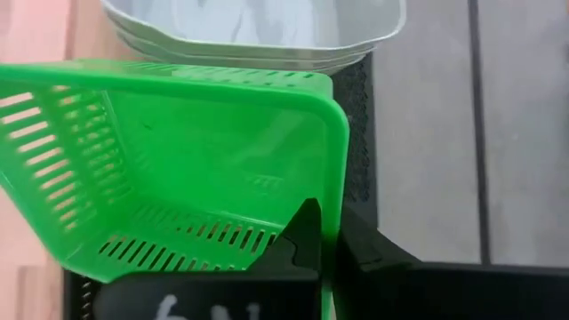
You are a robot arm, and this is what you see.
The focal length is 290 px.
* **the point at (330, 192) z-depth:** 7.8 cm
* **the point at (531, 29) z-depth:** 176.3 cm
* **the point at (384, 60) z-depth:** 142.5 cm
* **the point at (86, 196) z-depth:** 16.4 cm
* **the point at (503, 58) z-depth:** 167.9 cm
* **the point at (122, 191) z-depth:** 18.4 cm
